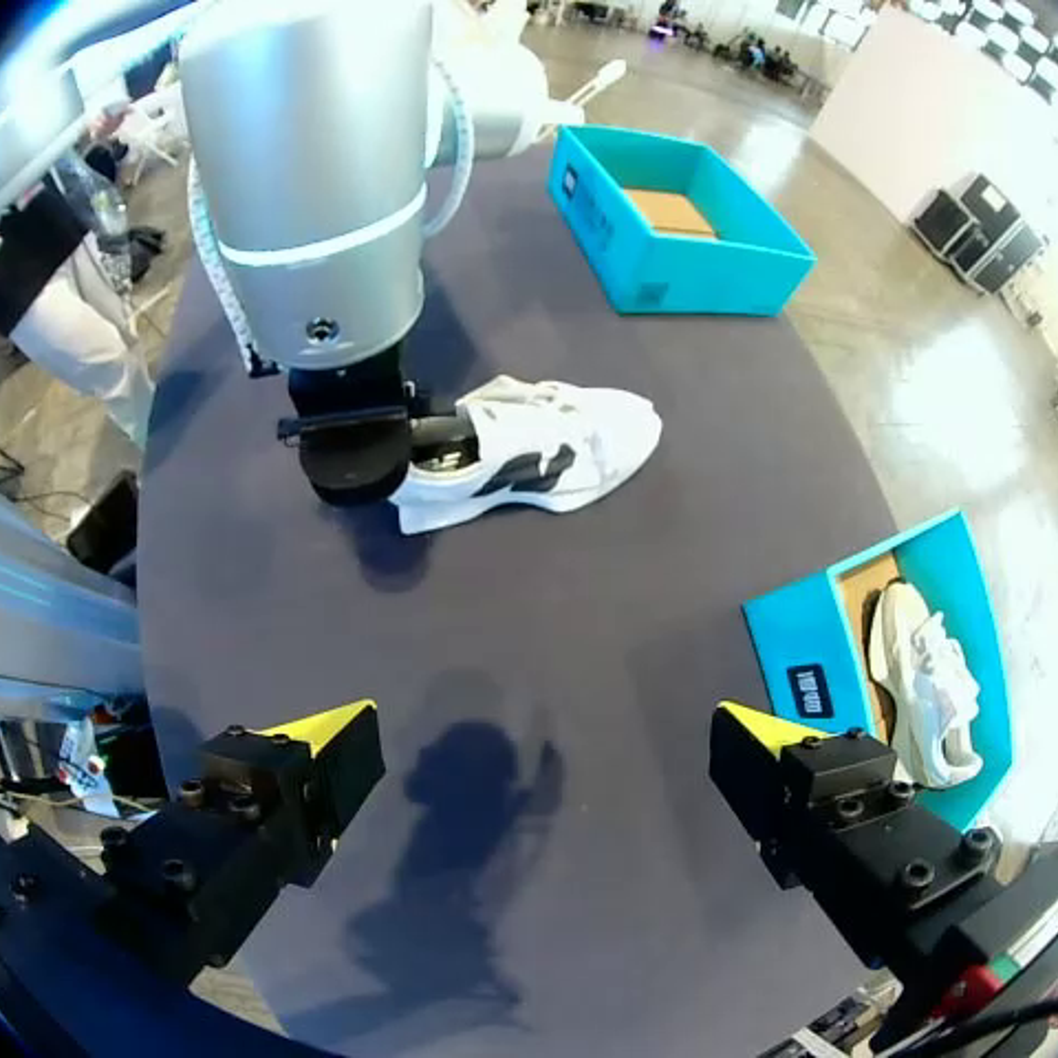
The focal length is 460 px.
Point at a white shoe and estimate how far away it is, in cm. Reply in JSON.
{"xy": [523, 450], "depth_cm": 38.5}
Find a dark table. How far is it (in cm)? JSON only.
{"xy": [541, 640], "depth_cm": 42.6}
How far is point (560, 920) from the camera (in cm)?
34.0
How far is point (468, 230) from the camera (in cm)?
59.0
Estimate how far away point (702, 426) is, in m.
0.535
